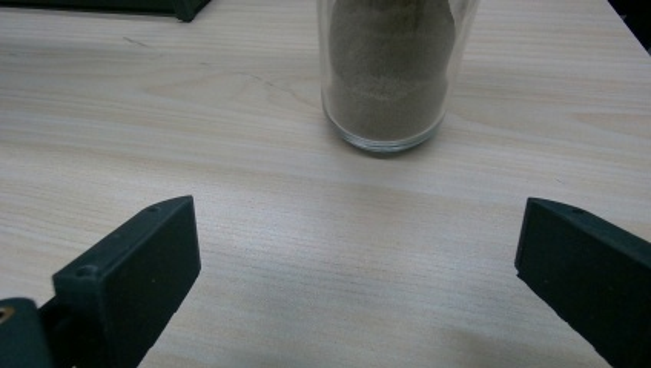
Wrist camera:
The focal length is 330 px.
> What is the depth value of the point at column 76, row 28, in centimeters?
Roughly 33.9 centimeters.
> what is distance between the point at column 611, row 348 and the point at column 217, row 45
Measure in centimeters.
Estimated: 32.4 centimeters.
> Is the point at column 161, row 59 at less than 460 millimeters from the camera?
Yes.
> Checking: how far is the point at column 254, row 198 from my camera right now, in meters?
Maybe 0.194 meters.
